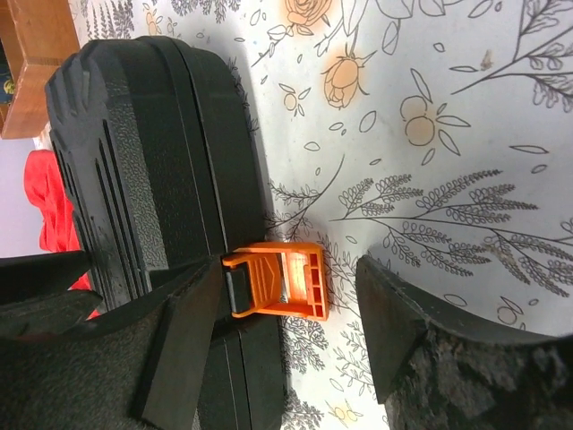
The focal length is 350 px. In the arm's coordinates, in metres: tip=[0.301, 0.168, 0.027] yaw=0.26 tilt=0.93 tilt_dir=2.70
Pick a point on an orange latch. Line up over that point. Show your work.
Orange latch: pixel (301, 266)
Going straight down, the gripper lands at: (314, 251)
Offset right in the image ≈ -0.010 m
Offset up in the image ≈ -0.012 m
Image right, in the arm's axes = (cos(yaw), sin(yaw)) = (cos(0.26), sin(0.26)) = (0.966, 0.257)
Image up, in the arm's axes = (-sin(yaw), cos(yaw)) = (-0.257, 0.966)
Move = offset right × image right + offset up × image up = -0.010 × (0.966, 0.257) + (-0.012) × (-0.257, 0.966) = (-0.007, -0.014) m
Target = tip + move = (0.301, 0.168) + (-0.007, -0.014) = (0.294, 0.154) m
Distance to move = √((-0.007)² + (-0.014)²) = 0.016 m
Lined up before the move (within 0.02 m)? 0.016 < 0.02, so yes
